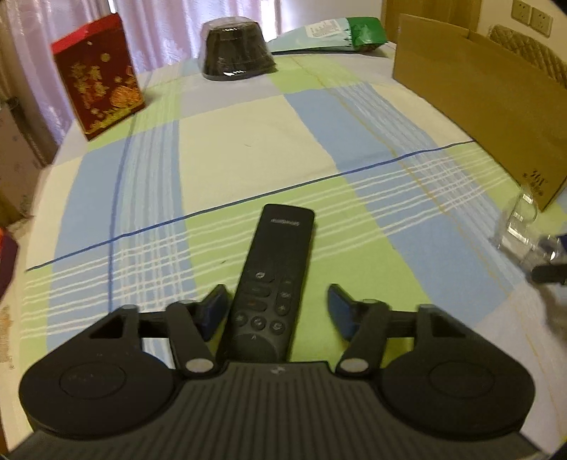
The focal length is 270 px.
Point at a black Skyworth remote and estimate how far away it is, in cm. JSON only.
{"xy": [258, 331], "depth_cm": 13.6}
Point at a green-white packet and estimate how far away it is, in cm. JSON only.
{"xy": [343, 34], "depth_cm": 43.4}
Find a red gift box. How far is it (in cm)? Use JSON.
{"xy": [93, 61], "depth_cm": 23.1}
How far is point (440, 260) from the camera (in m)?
0.176
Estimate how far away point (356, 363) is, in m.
0.061
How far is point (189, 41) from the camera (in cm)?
105.1
